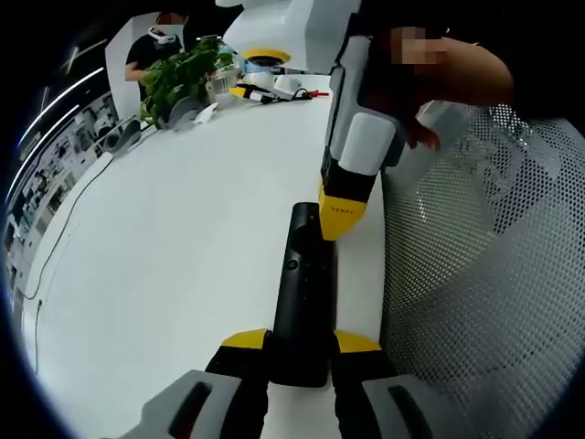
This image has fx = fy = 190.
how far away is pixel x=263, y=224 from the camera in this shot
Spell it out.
eighteen centimetres

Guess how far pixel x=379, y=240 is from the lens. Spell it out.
seventeen centimetres

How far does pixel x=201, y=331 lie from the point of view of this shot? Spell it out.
twelve centimetres

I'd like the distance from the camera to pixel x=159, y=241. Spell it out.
seventeen centimetres

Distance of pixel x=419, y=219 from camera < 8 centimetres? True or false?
false

